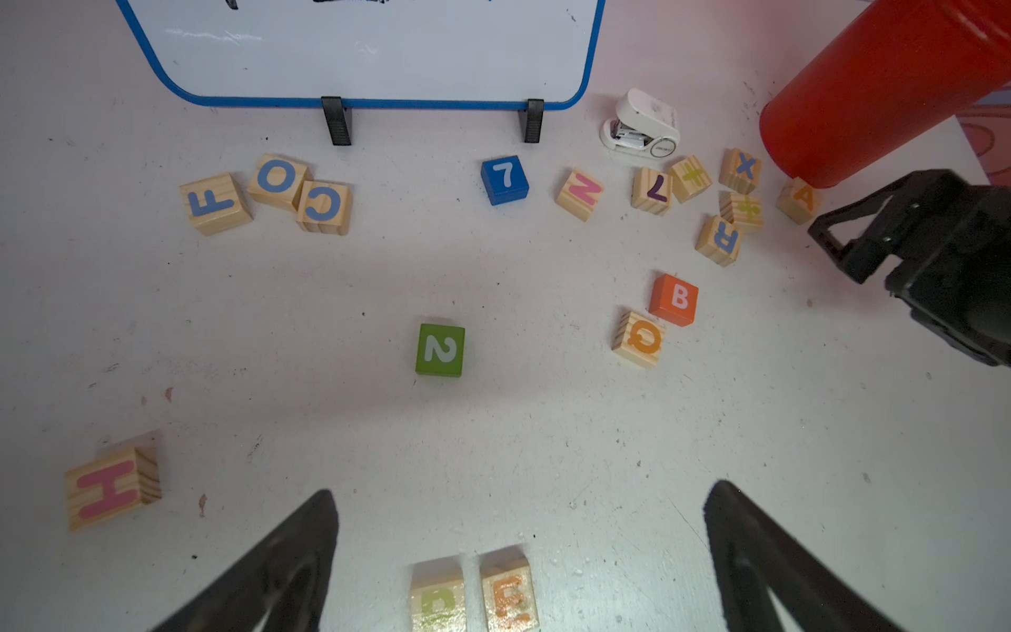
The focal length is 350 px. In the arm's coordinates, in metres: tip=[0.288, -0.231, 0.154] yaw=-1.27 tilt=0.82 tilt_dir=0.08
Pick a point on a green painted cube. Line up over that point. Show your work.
Green painted cube: at (440, 341)
Where the gripper would land: (456, 469)
Error right in the image ≈ -0.015 m
Error up in the image ≈ 0.075 m
Image right, in the arm's axes = (cos(yaw), sin(yaw)) = (cos(-1.27), sin(-1.27)) = (0.296, -0.955)
Image up, in the arm's axes = (-sin(yaw), cos(yaw)) = (0.955, 0.296)
Move = error right × image right + error up × image up = -0.015 × (0.296, -0.955) + 0.075 × (0.955, 0.296) = (0.067, 0.037) m
Goal = tip + move = (0.288, -0.231) + (0.067, 0.037) = (0.355, -0.194) m
Distance to move = √(0.067² + 0.037²) = 0.077 m
Lined up before the move (within 0.02 m)? 0.077 ≥ 0.02, so no
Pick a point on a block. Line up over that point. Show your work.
Block: at (110, 485)
Where the gripper would land: (456, 469)
Error right in the image ≈ -0.177 m
Error up in the image ≈ -0.003 m
Image right, in the arm's axes = (cos(yaw), sin(yaw)) = (cos(-1.27), sin(-1.27)) = (0.296, -0.955)
Image up, in the arm's axes = (-sin(yaw), cos(yaw)) = (0.955, 0.296)
Move = error right × image right + error up × image up = -0.177 × (0.296, -0.955) + (-0.003) × (0.955, 0.296) = (-0.055, 0.168) m
Goal = tip + move = (0.288, -0.231) + (-0.055, 0.168) = (0.233, -0.063) m
Distance to move = √((-0.055)² + 0.168²) = 0.177 m
Lined up before the move (within 0.02 m)? 0.177 ≥ 0.02, so no
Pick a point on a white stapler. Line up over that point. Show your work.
White stapler: at (644, 132)
Where the gripper would land: (456, 469)
Error right in the image ≈ 0.147 m
Error up in the image ≈ 0.249 m
Image right, in the arm's axes = (cos(yaw), sin(yaw)) = (cos(-1.27), sin(-1.27)) = (0.296, -0.955)
Image up, in the arm's axes = (-sin(yaw), cos(yaw)) = (0.955, 0.296)
Move = error right × image right + error up × image up = 0.147 × (0.296, -0.955) + 0.249 × (0.955, 0.296) = (0.281, -0.067) m
Goal = tip + move = (0.288, -0.231) + (0.281, -0.067) = (0.569, -0.298) m
Distance to move = √(0.281² + (-0.067)²) = 0.289 m
Lined up before the move (within 0.02 m)? 0.289 ≥ 0.02, so no
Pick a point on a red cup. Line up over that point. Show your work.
Red cup: at (921, 56)
Where the gripper would land: (456, 469)
Error right in the image ≈ 0.312 m
Error up in the image ≈ 0.260 m
Image right, in the arm's axes = (cos(yaw), sin(yaw)) = (cos(-1.27), sin(-1.27)) = (0.296, -0.955)
Image up, in the arm's axes = (-sin(yaw), cos(yaw)) = (0.955, 0.296)
Move = error right × image right + error up × image up = 0.312 × (0.296, -0.955) + 0.260 × (0.955, 0.296) = (0.341, -0.221) m
Goal = tip + move = (0.288, -0.231) + (0.341, -0.221) = (0.629, -0.452) m
Distance to move = √(0.341² + (-0.221)²) = 0.406 m
Lined up before the move (within 0.02 m)? 0.406 ≥ 0.02, so no
